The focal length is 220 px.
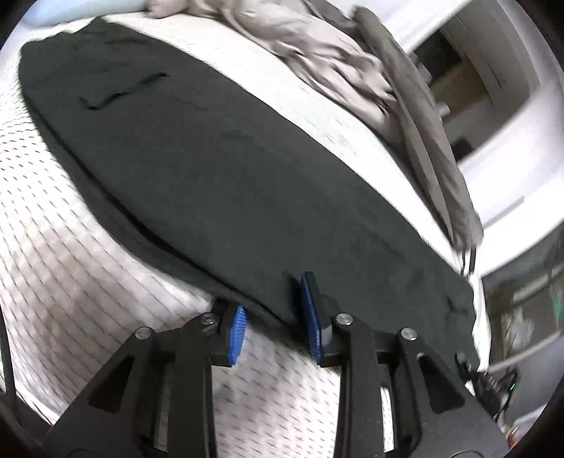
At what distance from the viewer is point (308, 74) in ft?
1.620

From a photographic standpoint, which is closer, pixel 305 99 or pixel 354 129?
pixel 305 99

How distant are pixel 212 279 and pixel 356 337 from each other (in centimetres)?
7.4

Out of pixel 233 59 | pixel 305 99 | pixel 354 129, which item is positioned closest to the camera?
pixel 233 59

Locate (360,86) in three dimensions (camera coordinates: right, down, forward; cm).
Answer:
(24.1, -39.3, 50.2)

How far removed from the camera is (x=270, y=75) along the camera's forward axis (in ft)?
1.305

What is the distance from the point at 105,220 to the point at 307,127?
34.5 centimetres

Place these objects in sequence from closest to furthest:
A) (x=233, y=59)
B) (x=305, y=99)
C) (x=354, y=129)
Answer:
(x=233, y=59) < (x=305, y=99) < (x=354, y=129)

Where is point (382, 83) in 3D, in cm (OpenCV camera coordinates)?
(32.4, -42.5, 50.4)

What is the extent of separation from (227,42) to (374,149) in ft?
1.613

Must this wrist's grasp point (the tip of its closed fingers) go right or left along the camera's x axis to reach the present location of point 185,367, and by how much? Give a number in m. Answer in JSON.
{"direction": "left", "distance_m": 0.027}

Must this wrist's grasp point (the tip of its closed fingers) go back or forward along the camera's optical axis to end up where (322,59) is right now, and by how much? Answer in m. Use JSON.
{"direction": "forward", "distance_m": 0.338}

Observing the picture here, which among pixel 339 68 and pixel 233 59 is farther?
pixel 339 68

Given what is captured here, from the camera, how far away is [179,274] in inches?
4.08

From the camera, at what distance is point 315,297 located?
9.6 cm

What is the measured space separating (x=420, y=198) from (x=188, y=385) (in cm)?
75.5

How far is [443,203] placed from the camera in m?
0.537

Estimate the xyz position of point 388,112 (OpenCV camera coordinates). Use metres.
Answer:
(0.358, -0.354, 0.563)

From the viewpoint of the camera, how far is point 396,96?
511mm

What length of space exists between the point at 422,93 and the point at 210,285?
75.7 cm

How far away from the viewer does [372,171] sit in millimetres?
445

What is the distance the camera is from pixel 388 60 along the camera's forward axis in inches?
19.43

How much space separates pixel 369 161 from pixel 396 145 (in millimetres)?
288

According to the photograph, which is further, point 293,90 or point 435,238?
point 435,238

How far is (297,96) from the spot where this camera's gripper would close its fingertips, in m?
0.429

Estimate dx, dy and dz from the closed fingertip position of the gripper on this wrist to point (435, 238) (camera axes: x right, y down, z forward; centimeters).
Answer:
(48.9, 0.8, 41.1)

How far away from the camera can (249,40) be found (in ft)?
1.519
